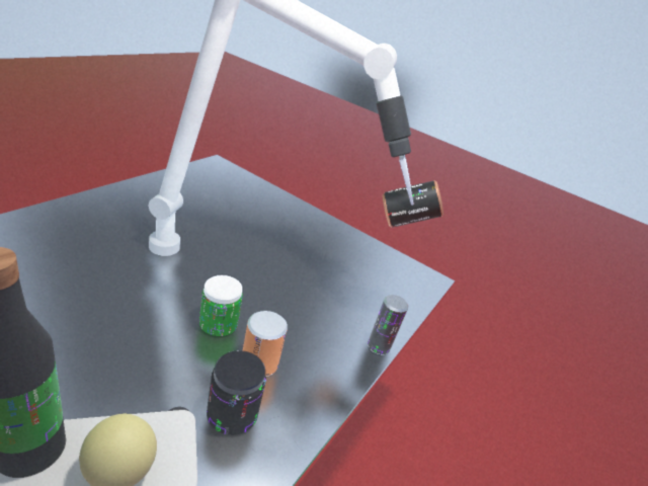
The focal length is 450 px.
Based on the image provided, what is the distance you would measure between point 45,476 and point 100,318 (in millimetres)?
516

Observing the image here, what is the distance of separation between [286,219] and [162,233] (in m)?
0.408

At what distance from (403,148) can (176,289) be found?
23.02 inches

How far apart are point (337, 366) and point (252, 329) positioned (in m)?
0.221

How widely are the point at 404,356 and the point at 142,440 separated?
1.834 m

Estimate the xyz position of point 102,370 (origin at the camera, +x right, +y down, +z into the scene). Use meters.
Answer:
(-0.394, 0.226, 0.805)

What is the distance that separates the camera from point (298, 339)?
0.973m

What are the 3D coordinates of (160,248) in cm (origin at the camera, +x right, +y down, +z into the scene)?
(-39.4, 1.3, 108.9)

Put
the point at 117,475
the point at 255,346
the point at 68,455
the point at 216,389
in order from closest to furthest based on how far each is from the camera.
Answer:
1. the point at 117,475
2. the point at 68,455
3. the point at 216,389
4. the point at 255,346

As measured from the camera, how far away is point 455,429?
1.843m

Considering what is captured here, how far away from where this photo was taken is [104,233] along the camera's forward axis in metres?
1.129

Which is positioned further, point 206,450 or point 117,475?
point 206,450

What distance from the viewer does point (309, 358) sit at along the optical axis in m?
0.935

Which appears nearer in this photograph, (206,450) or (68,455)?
(68,455)

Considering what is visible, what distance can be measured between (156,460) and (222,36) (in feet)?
2.316

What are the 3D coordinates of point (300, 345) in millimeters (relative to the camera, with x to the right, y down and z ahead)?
(-51, 218, 960)

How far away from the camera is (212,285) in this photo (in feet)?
2.954

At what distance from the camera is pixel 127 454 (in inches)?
15.72

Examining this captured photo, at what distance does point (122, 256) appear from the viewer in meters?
1.070

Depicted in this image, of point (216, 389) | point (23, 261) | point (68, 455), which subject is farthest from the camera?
point (23, 261)

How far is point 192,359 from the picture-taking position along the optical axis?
0.867m

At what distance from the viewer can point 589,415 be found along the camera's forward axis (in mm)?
2078

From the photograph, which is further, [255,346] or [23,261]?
[23,261]
